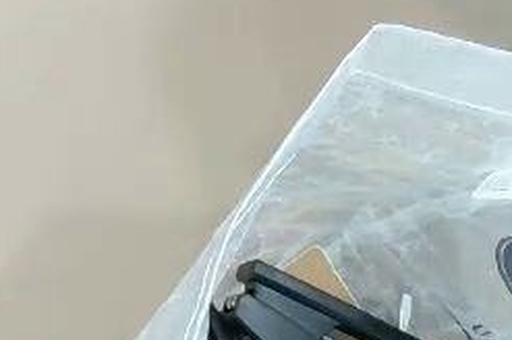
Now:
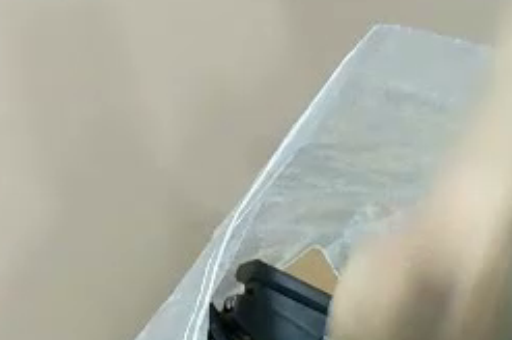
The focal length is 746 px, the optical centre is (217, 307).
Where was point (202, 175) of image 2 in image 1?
[202, 176]
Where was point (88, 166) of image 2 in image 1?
[88, 167]
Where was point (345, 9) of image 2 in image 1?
[346, 10]
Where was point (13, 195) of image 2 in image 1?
[13, 196]
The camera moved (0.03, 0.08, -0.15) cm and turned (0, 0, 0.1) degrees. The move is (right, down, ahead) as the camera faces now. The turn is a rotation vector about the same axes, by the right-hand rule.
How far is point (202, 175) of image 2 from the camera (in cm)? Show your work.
In image 1: (202, 176)
Lens distortion: small
Corrected for the turn = (202, 176) rotated by (0, 0, -0.1) degrees = (202, 176)
Disparity in y = 176 - 175 = 1 px, too small to triangulate
Depth ~ 44.0 cm
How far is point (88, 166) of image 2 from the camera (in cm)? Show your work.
In image 1: (88, 167)
Lens distortion: small
Corrected for the turn = (88, 167) rotated by (0, 0, -0.1) degrees = (88, 167)
Disparity in y = 167 - 166 = 1 px, too small to triangulate
Depth ~ 42.5 cm
